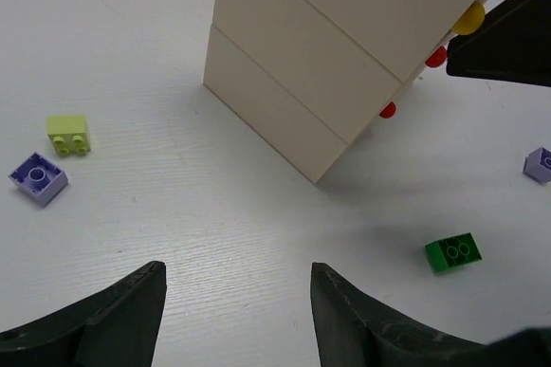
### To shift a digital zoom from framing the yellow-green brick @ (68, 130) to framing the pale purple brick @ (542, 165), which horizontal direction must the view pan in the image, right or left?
right

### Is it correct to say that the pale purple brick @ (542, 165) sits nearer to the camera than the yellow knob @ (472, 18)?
no

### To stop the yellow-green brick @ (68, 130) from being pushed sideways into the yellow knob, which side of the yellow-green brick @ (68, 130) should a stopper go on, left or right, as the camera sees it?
right

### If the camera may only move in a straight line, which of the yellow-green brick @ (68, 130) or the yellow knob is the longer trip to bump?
the yellow-green brick

